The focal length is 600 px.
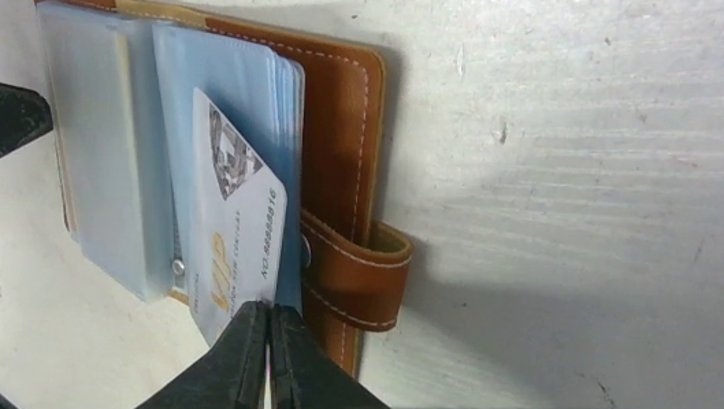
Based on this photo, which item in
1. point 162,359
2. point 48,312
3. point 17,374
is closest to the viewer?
point 162,359

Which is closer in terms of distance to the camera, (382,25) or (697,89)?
(697,89)

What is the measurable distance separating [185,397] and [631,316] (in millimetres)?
88

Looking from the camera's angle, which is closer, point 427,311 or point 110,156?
point 427,311

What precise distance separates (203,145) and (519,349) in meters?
0.090

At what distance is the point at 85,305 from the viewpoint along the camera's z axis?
27.6cm

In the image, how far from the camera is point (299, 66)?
0.433 feet

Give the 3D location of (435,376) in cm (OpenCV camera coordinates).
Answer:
(1.9, 4.5, 15.6)

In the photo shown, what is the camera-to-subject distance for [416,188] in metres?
0.143

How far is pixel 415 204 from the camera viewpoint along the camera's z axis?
0.474ft

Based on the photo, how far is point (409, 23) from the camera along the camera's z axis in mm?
132

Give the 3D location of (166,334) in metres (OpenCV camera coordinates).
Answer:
(-0.081, 0.054, 0.235)

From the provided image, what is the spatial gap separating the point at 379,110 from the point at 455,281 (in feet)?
0.144

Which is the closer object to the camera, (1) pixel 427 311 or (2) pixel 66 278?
(1) pixel 427 311

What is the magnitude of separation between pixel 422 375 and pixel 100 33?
13.8 cm

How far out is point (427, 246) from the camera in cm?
14.6

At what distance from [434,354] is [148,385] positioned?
0.534 ft

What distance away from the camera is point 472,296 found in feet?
0.465

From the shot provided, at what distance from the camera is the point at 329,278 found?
14.6 centimetres

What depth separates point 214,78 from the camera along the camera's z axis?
15.2 cm

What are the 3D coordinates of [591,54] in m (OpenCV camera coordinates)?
(0.040, -0.026, 0.113)

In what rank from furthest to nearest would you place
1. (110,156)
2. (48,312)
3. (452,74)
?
(48,312) → (110,156) → (452,74)

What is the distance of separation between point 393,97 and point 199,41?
0.180ft
